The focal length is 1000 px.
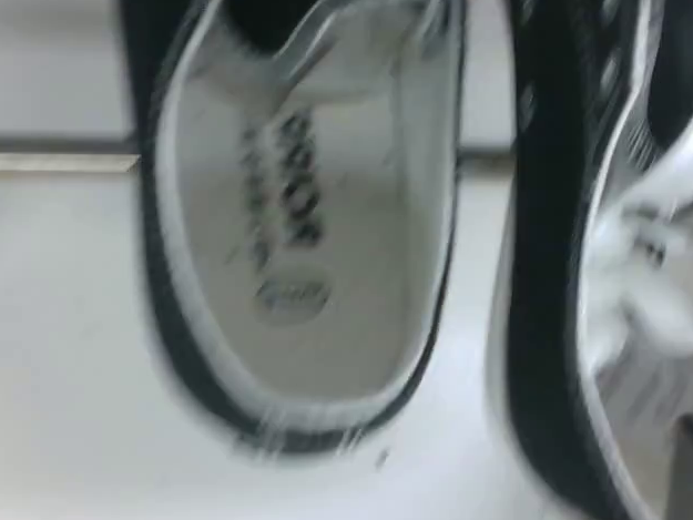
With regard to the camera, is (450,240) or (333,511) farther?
(333,511)

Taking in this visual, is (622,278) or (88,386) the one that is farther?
(88,386)

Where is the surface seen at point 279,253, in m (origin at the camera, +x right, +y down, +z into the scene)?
(-0.016, -0.002, 0.245)

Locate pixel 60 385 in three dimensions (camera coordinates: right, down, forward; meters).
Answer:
(-0.092, 0.040, 0.333)

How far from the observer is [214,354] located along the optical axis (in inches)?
8.44

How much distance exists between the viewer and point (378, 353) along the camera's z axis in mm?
230

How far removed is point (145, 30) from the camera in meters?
0.22

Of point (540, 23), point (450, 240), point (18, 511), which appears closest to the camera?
point (540, 23)

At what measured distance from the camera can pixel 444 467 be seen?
0.34m

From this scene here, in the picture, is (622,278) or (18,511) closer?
(622,278)

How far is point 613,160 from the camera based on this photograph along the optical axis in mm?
201

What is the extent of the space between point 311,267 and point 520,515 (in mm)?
145

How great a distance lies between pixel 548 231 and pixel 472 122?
154 millimetres

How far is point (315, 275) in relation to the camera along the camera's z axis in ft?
0.80

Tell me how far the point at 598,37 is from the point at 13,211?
0.22 metres

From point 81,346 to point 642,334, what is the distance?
0.611 ft

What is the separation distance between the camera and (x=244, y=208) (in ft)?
0.80

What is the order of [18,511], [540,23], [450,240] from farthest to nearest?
[18,511] → [450,240] → [540,23]

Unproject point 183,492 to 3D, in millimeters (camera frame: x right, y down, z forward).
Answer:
(-52, 76, 332)

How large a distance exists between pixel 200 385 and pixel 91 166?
0.09 m

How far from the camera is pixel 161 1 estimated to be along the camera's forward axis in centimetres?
21.5

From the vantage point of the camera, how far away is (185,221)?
0.23 m
